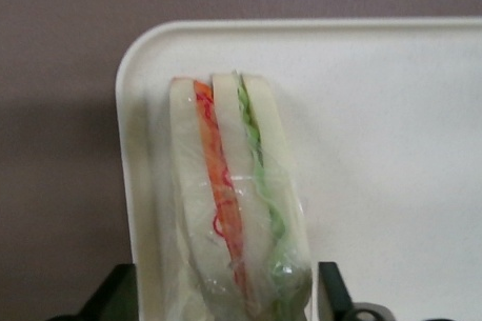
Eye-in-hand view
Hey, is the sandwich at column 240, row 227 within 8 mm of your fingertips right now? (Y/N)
N.
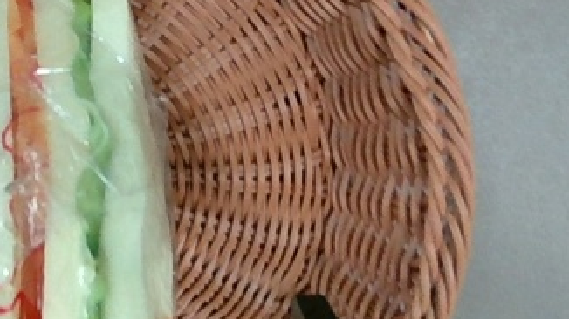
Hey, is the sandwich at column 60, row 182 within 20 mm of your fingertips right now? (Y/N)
N.
